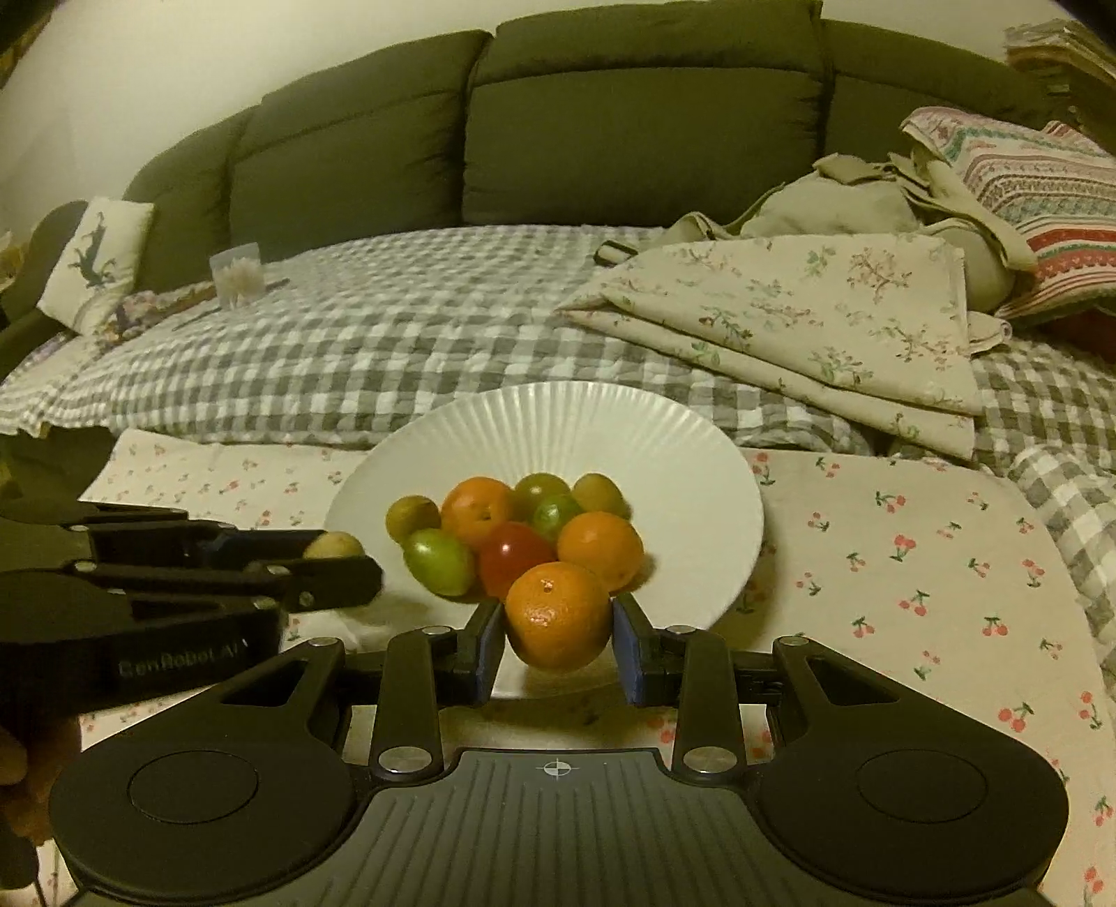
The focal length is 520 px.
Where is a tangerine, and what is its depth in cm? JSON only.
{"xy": [559, 615], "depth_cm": 12.9}
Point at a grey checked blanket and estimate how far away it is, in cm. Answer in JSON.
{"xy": [391, 349], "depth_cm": 36.9}
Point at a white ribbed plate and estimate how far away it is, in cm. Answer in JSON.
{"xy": [670, 433], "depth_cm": 28.3}
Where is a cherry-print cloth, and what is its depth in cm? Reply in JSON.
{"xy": [907, 545], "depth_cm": 22.3}
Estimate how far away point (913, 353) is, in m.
0.295
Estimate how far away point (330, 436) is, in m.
0.360
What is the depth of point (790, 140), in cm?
56.3
